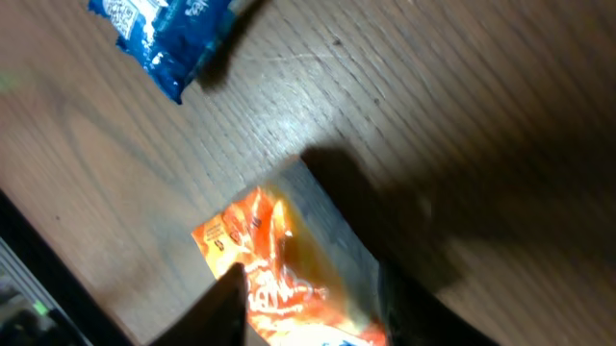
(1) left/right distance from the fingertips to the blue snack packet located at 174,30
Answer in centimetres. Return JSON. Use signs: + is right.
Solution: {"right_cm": -3.9}
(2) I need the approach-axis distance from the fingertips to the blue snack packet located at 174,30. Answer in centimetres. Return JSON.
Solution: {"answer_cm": 3.0}
